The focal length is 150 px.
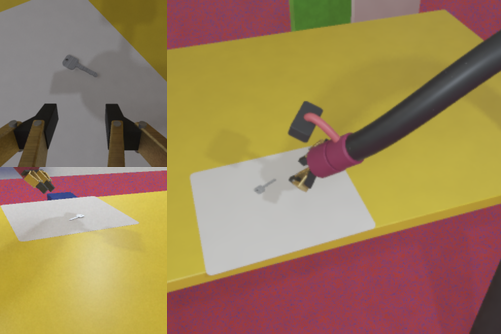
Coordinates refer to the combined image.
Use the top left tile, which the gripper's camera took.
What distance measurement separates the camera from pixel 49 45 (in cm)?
21.1

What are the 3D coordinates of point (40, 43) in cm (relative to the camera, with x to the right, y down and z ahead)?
(-6.0, -5.6, 21.1)

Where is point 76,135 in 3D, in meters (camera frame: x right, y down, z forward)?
(-0.008, 0.060, 0.170)

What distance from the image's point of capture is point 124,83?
7.87 inches

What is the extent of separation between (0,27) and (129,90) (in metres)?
0.199

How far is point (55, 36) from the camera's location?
0.218 meters

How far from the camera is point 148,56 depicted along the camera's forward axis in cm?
22.1

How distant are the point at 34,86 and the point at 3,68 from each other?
0.047 meters

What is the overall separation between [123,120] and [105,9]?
0.706ft

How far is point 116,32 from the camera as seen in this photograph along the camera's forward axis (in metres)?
0.232

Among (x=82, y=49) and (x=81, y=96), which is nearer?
(x=81, y=96)

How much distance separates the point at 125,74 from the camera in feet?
0.675

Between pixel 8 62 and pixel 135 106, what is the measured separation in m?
0.173

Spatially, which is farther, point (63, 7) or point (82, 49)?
point (63, 7)

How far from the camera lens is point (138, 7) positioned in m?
0.259

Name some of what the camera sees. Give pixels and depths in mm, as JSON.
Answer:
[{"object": "key", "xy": [74, 64], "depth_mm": 200}]

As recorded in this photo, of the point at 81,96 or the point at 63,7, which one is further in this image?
the point at 63,7

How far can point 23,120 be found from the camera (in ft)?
0.561
